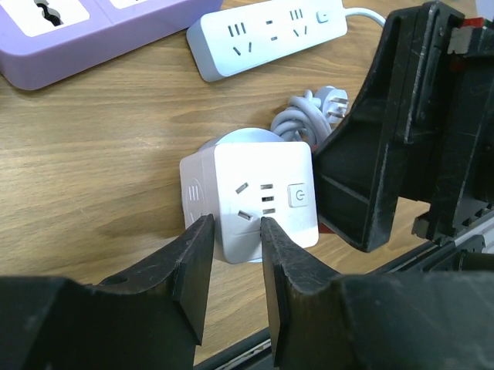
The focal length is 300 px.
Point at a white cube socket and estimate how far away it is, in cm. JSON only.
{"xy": [251, 200], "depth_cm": 14.9}
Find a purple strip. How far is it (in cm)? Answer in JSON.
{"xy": [69, 31], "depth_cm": 15.4}
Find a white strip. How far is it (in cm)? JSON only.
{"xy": [270, 35], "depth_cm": 24.1}
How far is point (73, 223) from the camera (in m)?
0.182
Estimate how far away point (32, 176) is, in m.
0.171
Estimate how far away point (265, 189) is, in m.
0.152
